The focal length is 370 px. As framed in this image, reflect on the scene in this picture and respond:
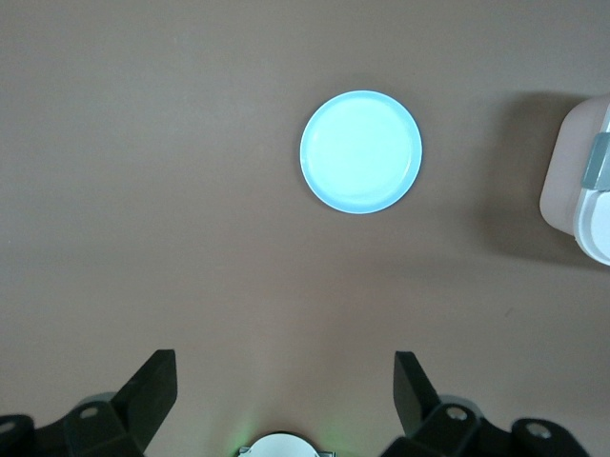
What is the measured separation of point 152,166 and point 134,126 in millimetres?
69

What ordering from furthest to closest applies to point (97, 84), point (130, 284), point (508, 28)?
point (130, 284), point (97, 84), point (508, 28)

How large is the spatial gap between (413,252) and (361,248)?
0.280ft

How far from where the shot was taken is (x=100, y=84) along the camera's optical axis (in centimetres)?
58.9

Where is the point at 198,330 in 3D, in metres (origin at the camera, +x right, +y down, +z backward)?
(-0.199, 0.179, -0.671)

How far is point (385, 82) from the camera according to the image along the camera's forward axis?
560 millimetres

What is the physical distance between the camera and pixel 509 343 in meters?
0.636

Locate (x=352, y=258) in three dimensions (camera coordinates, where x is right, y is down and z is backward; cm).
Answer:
(7.4, 4.4, -62.3)

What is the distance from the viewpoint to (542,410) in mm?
659

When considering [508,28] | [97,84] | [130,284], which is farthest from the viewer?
[130,284]

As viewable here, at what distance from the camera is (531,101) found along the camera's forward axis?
0.552m

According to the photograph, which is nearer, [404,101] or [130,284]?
[404,101]

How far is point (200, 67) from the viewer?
1.881ft

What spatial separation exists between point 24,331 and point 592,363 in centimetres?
103.4

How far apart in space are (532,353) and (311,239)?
434 millimetres

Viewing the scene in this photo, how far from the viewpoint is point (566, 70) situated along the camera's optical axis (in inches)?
21.23

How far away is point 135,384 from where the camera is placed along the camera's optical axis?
12.0 cm

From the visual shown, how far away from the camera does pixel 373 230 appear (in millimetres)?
611

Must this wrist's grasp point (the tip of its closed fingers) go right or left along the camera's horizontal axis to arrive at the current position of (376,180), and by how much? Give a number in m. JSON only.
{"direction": "right", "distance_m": 0.118}

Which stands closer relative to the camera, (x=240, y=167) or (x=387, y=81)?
(x=387, y=81)

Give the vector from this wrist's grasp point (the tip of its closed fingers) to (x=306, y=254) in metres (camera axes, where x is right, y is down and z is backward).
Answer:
(0.008, -0.025, -0.462)

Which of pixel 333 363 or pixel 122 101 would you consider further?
pixel 333 363

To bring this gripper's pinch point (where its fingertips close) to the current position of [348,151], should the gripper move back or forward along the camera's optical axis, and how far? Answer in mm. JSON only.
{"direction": "forward", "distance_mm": 416}

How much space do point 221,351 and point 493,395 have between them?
0.498 m

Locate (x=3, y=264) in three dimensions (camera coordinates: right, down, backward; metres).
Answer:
(-0.556, 0.058, -0.669)

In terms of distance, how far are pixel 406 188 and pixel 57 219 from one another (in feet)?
1.965

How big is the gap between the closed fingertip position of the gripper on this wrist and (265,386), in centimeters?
57.3
